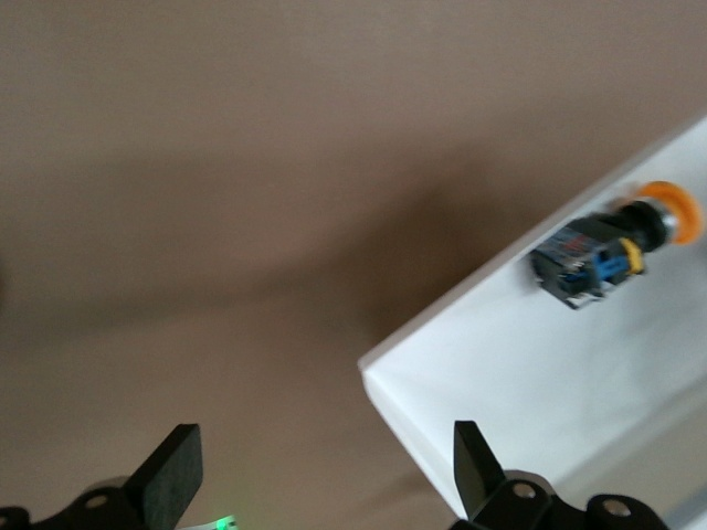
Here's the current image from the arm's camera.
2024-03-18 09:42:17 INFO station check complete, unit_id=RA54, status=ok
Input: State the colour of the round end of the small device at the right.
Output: The round end is orange.
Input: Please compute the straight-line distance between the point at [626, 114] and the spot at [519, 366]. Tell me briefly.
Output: 0.349 m or so.
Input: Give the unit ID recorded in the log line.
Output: RA54
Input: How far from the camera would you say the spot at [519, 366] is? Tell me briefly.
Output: Looks like 0.282 m.
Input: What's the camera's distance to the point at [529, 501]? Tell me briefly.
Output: 0.099 m, roughly.
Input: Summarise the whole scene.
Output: A white box-like container sits at the right of a plain brown surface, with a small dark device with a rounded, brightly coloured end inside it. Two black gripper fingers reach in from the bottom edge, and soft shadows fall across the surface.
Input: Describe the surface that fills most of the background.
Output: A plain brownish surface
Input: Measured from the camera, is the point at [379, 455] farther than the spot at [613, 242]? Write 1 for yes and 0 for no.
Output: 1
